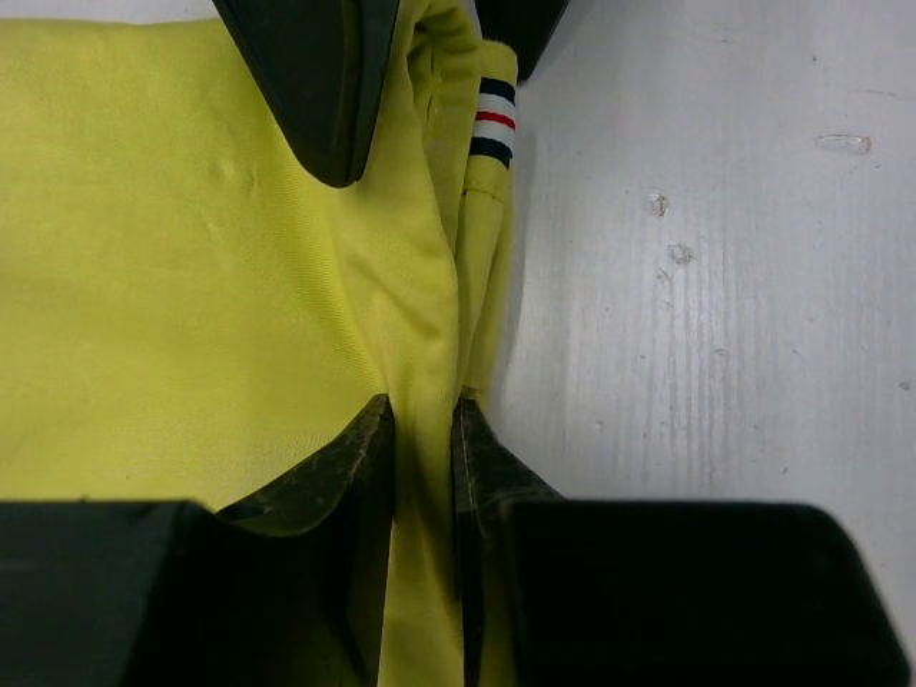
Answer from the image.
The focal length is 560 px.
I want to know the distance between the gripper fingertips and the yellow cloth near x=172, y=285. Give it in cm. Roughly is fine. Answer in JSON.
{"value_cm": 8}

